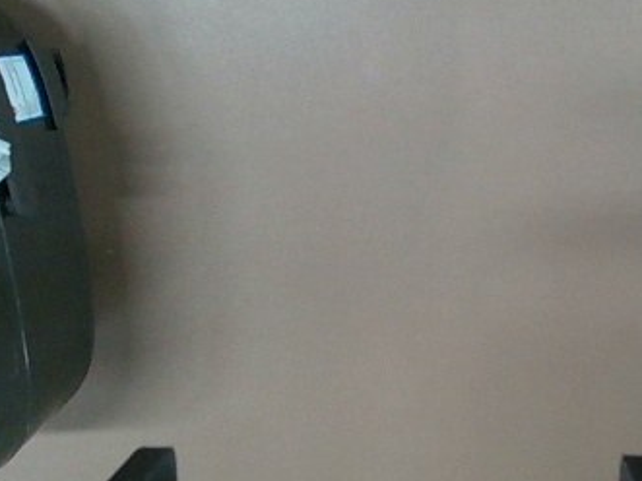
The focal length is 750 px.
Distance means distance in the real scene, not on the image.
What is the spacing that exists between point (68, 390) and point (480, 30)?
0.421 metres

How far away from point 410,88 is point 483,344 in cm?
22.3

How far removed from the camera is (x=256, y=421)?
2.257 feet

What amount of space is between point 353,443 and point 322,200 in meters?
0.221

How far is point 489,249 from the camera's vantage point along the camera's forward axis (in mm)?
604

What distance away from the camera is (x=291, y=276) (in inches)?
25.34

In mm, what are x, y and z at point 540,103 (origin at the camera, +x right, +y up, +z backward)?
(170, 107, -565)

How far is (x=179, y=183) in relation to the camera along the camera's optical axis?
2.095ft

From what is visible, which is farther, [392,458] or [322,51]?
[392,458]

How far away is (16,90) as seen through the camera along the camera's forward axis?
0.528 meters

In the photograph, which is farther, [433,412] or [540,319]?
[433,412]

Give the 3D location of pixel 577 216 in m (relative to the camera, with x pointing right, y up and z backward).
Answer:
(0.206, 0.019, -0.583)

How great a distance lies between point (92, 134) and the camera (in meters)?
0.640

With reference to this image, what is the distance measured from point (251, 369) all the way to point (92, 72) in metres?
0.277

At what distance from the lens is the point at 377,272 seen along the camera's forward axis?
0.628 metres

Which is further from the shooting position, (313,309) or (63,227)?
(313,309)

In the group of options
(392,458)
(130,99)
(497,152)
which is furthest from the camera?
(392,458)

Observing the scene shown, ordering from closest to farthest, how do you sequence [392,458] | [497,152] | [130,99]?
[497,152] < [130,99] < [392,458]

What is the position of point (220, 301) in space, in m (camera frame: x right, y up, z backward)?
(-0.083, -0.051, -0.662)

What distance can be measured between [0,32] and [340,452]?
42.7cm

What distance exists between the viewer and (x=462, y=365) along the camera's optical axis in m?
0.638

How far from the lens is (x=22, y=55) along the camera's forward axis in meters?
0.550

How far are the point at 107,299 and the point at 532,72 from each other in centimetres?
40.3
